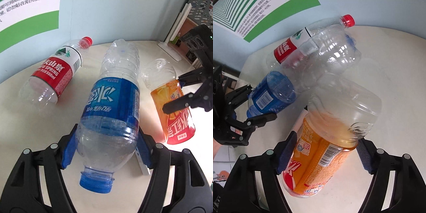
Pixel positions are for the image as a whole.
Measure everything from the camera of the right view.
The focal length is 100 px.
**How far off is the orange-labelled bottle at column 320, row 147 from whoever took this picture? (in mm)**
about 91 millimeters

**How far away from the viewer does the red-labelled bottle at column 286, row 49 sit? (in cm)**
about 17.6 centimeters

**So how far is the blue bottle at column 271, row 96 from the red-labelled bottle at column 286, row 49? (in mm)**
about 114 millimeters

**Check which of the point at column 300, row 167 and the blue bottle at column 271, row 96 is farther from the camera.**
the blue bottle at column 271, row 96

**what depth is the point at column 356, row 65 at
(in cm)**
about 16.1 centimeters

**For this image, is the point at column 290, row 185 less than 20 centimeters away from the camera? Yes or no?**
yes

